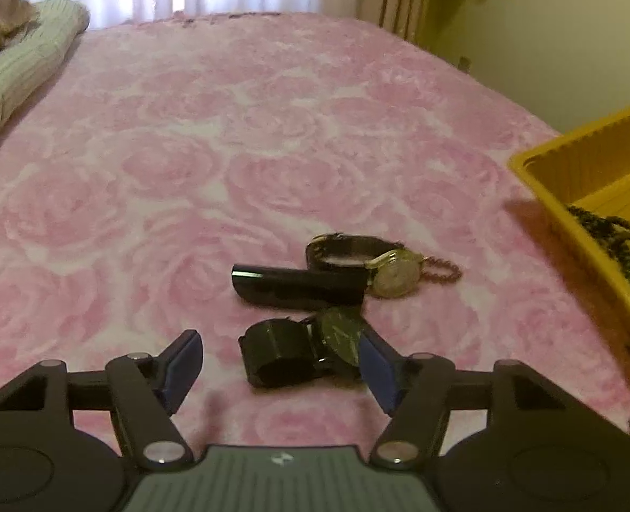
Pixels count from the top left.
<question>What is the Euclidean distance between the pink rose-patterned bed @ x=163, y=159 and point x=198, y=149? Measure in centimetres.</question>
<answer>Just about 3.8 cm.</answer>
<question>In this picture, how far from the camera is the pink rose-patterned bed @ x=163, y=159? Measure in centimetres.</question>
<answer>The camera is 35.3 cm from the pink rose-patterned bed @ x=163, y=159.</answer>
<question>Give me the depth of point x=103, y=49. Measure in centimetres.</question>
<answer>Maybe 72.7 cm.</answer>
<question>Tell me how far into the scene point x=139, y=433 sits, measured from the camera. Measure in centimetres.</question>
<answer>Its depth is about 6.3 cm.</answer>
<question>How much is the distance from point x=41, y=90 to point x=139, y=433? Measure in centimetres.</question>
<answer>Close to 68.9 cm.</answer>
